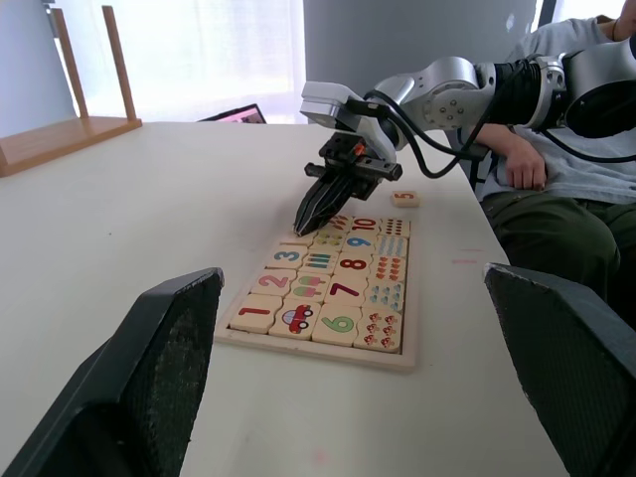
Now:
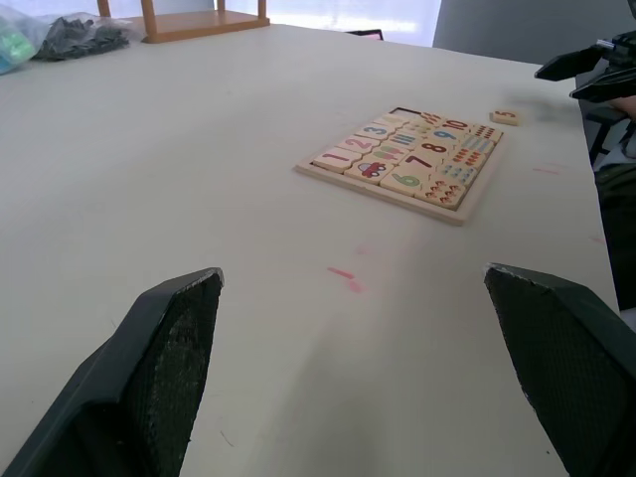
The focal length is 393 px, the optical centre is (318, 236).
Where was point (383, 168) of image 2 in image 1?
[309, 312]
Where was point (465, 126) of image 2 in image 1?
[374, 224]
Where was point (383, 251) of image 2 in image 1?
[344, 451]
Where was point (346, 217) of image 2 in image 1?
[288, 404]
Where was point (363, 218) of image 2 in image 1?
[307, 398]
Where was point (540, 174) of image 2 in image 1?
[460, 268]
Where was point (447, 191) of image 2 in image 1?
[385, 327]
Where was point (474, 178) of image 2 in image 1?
[404, 297]
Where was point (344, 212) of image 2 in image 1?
[284, 396]
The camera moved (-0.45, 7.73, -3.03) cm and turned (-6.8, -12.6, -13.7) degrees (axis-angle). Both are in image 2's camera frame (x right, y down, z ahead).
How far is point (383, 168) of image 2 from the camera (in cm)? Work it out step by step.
Same point in image 1: (309, 312)
Lens distortion: small
With the camera's turn undone = (309, 312) rotated by (6.8, 12.6, 13.7) degrees = (383, 272)
Shift in y = 272 - 168 = 104 px
Pixels from centre = 272 - 236 = 36 px
Depth = (focal length * move down - pixels from centre * move ahead) / shift = (393 * 7.73 - 36 * (-3.03)) / 104 = (3037.89 - (-109.08)) / 104 = 3146.97 / 104 = 30.3 cm
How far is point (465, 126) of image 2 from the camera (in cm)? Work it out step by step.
Same point in image 1: (374, 224)
Lens distortion: small
With the camera's turn undone = (374, 224) rotated by (6.8, 12.6, 13.7) degrees = (474, 201)
Shift in y = 201 - 126 = 75 px
Pixels from centre = 201 - 236 = -35 px
Depth = (focal length * move down - pixels from centre * move ahead) / shift = (393 * 7.73 - (-35) * (-3.03)) / 75 = (3037.89 - 106.05) / 75 = 2931.84 / 75 = 39.1 cm
